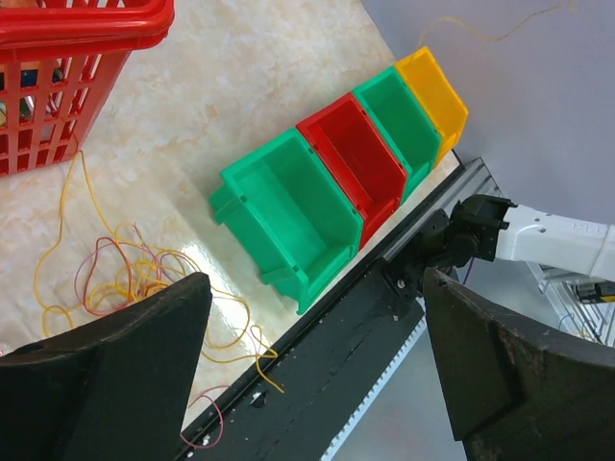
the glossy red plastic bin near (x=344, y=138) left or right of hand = right
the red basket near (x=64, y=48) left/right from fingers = left: 12.0 centimetres
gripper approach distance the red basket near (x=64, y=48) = 9.8 centimetres
